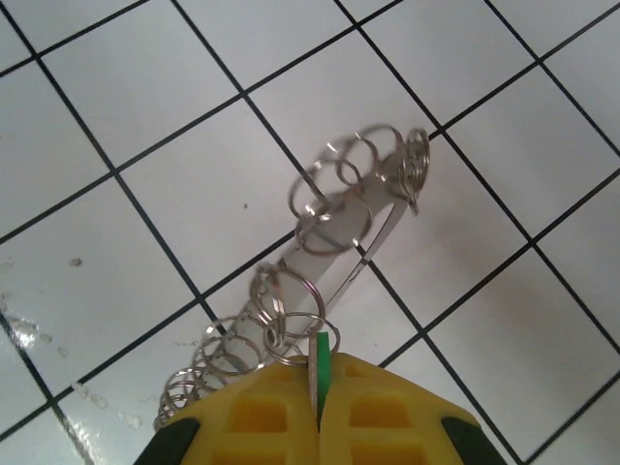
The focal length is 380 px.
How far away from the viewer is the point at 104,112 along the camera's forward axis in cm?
25.3

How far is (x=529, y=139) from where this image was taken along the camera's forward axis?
0.900 feet

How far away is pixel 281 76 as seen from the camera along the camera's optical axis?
26.8 cm

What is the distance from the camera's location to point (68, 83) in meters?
0.255

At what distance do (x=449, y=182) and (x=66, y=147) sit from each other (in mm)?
256

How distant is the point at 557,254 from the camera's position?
260 millimetres

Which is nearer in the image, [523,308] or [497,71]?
[523,308]

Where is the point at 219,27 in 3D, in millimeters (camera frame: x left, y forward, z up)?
(65, 272, 149)

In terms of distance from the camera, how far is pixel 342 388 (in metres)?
0.073

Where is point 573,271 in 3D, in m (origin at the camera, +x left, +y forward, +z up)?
(-0.179, 0.258, -0.024)

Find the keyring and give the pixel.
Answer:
(334, 237)

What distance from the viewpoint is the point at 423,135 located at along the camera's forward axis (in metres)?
0.260

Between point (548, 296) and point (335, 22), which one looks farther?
point (335, 22)

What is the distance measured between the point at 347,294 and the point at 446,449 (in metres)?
0.189

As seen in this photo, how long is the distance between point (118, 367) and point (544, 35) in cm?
38.1

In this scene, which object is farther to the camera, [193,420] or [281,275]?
[281,275]

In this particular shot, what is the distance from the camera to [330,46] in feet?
0.904

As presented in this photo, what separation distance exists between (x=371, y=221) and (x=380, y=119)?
7.9 cm
